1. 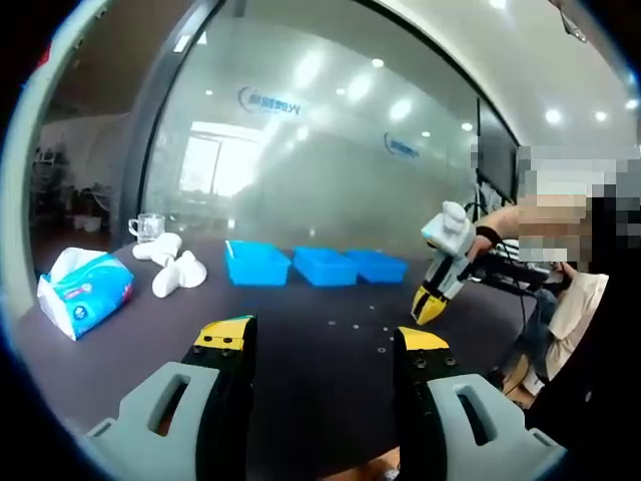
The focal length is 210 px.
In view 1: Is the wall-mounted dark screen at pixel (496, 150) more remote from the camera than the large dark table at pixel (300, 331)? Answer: yes
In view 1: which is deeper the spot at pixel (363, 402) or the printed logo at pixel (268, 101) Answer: the printed logo at pixel (268, 101)
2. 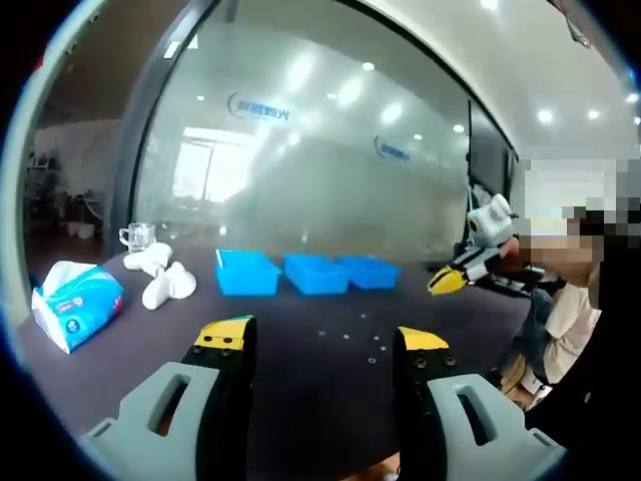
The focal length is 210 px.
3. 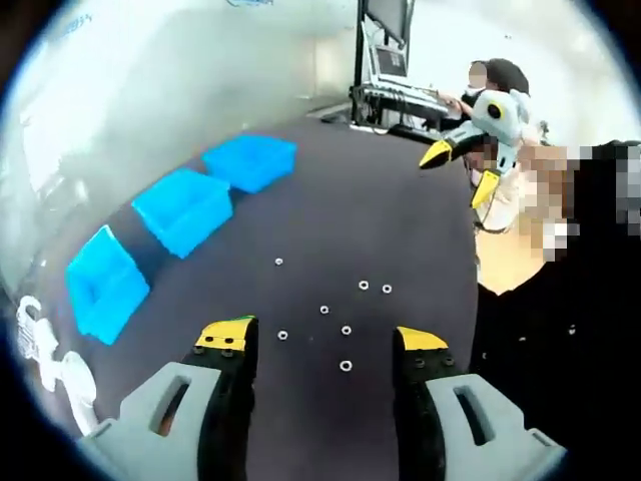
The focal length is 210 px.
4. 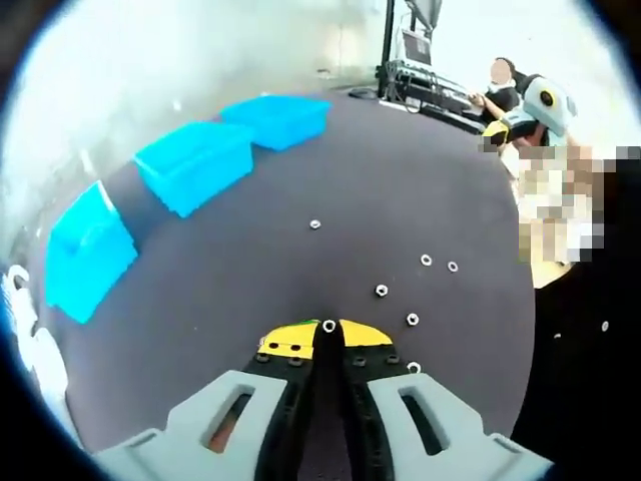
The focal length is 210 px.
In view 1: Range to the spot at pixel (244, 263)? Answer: 36.8 cm
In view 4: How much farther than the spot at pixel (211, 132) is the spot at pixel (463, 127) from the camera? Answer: 22.8 cm
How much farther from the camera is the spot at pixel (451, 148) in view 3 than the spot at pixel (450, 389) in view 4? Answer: 14.3 cm
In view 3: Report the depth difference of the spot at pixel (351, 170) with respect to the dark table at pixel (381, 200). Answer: 7.3 cm
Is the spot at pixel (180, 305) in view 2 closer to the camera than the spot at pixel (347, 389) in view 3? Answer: no
